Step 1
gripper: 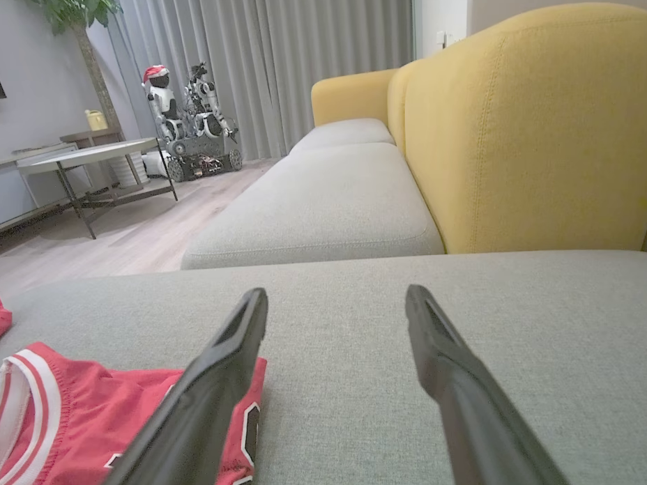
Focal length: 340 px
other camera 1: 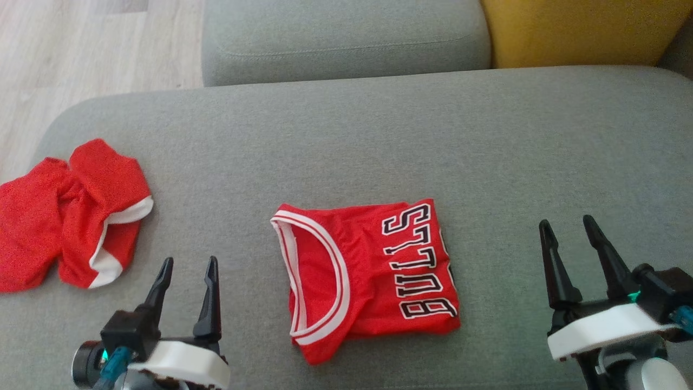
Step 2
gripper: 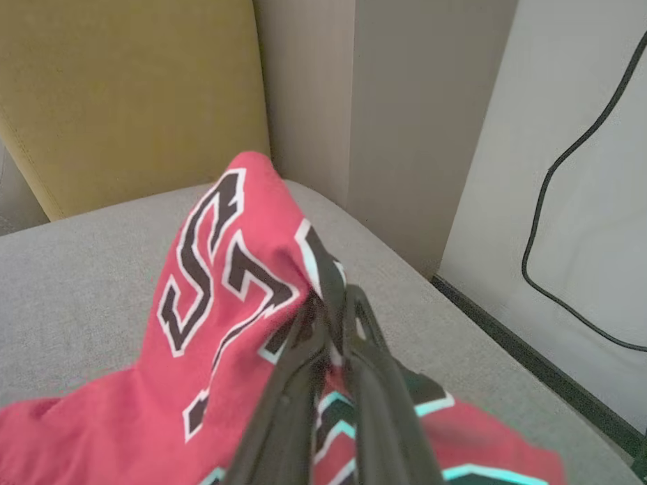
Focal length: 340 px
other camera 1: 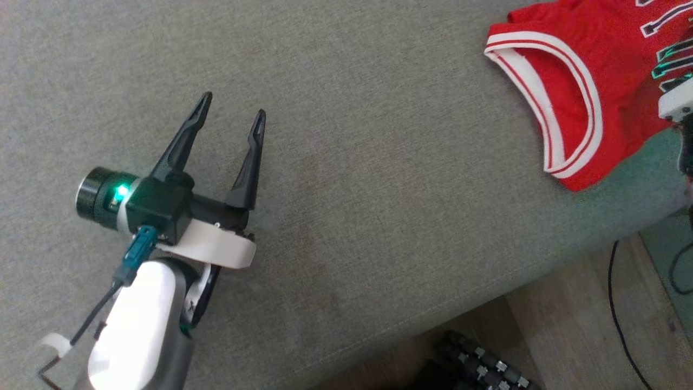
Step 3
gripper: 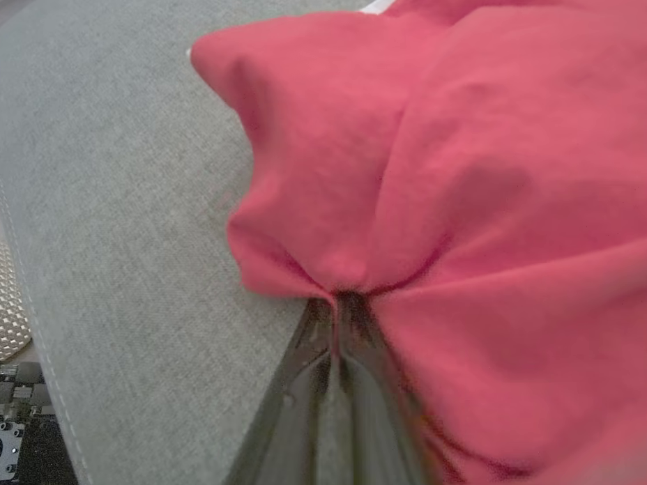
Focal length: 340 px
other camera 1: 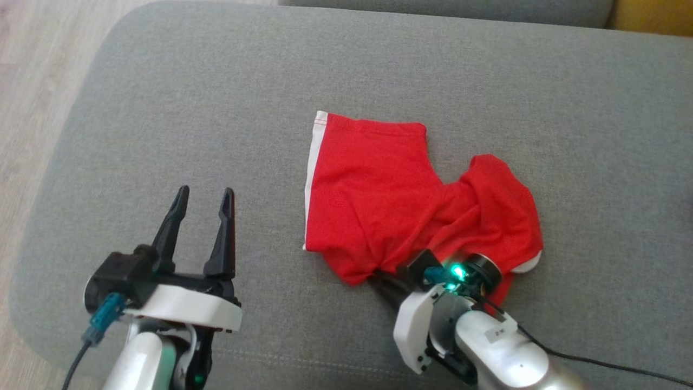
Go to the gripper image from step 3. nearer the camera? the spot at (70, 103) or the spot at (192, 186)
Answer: the spot at (192, 186)
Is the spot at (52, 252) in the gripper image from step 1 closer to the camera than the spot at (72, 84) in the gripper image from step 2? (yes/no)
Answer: no
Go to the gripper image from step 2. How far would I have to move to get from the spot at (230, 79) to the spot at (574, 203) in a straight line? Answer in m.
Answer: 0.45m
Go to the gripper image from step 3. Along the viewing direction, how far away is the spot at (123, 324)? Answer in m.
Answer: 0.12m
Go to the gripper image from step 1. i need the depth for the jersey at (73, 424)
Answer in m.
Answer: 0.23m
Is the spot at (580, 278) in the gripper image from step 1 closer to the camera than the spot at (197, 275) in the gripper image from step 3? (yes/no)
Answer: no
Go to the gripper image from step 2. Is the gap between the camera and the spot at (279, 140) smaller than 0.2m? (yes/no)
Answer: no
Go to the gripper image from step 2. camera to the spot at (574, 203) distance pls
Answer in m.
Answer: 0.43m
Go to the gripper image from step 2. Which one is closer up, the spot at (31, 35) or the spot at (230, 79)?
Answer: the spot at (31, 35)
